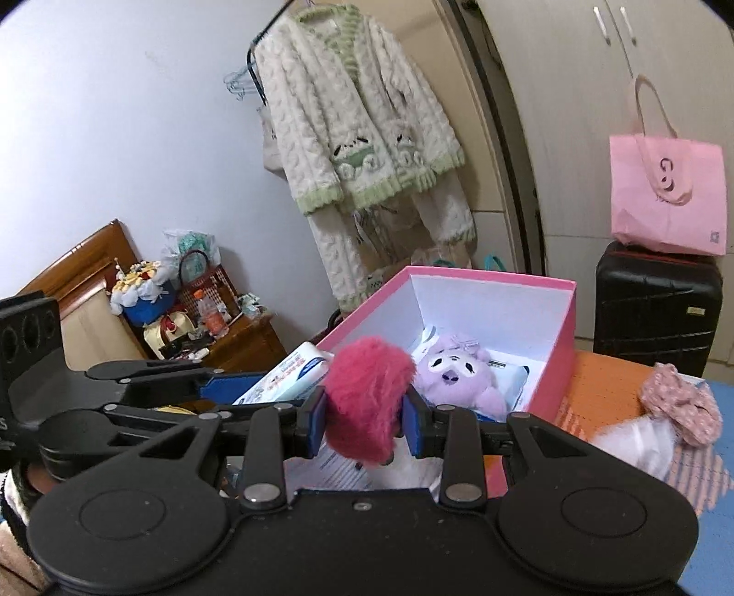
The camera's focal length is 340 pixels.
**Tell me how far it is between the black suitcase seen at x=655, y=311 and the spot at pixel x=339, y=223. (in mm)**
882

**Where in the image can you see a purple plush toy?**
x=454, y=376

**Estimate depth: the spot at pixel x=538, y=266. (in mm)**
1120

